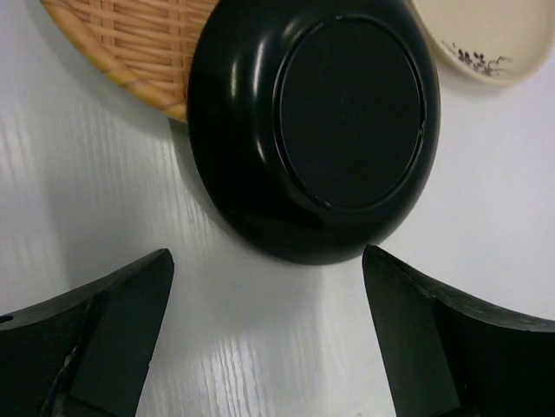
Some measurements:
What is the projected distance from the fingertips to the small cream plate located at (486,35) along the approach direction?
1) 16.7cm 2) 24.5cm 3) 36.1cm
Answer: 1)
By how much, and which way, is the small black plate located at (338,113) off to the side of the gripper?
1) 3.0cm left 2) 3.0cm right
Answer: 2)
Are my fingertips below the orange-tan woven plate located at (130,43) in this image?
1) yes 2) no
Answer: 1)
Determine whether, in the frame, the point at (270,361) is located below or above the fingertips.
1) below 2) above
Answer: 1)
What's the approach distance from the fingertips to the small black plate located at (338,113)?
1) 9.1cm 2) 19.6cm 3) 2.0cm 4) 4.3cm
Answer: 4)
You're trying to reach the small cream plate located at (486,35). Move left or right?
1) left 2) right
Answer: 2)
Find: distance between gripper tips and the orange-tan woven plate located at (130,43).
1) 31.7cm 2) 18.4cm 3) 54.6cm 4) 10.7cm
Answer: 4)
